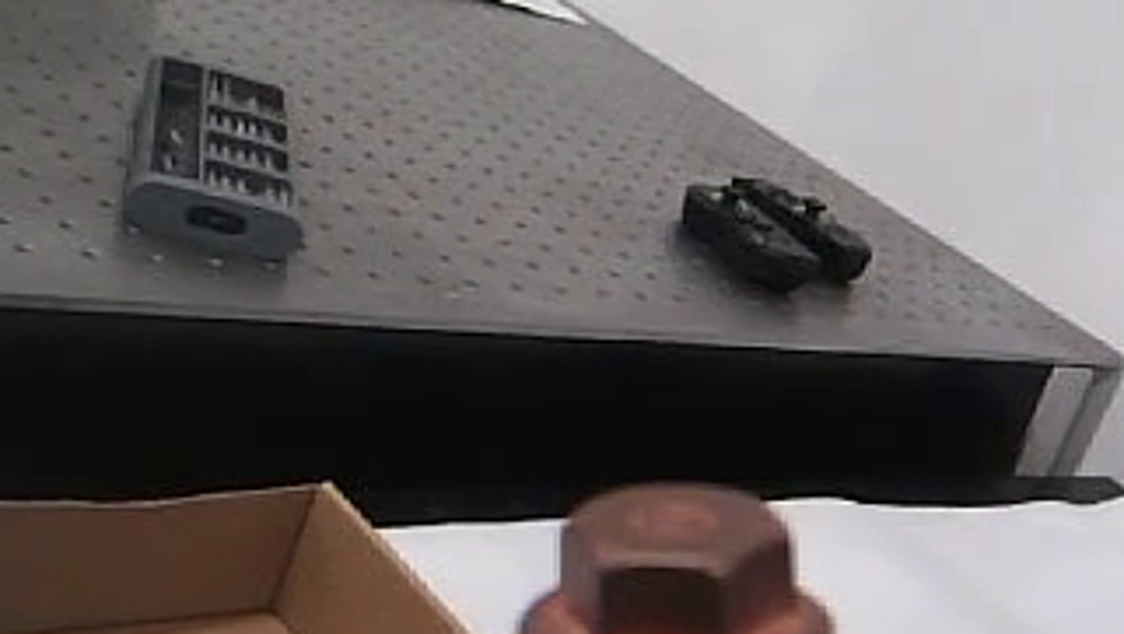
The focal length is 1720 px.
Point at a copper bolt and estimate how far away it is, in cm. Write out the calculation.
Location: (674, 607)
Endpoints: (547, 597), (807, 597)
Apparent size = 807 - 547 = 260 px
Real size: about 1.6 cm
Distance from the camera = focal length * real size / apparent size = 1720 * 1.6 / 260 = 10.6 cm
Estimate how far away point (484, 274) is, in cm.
77.7
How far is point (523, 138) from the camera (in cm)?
101.0
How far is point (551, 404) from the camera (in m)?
0.762
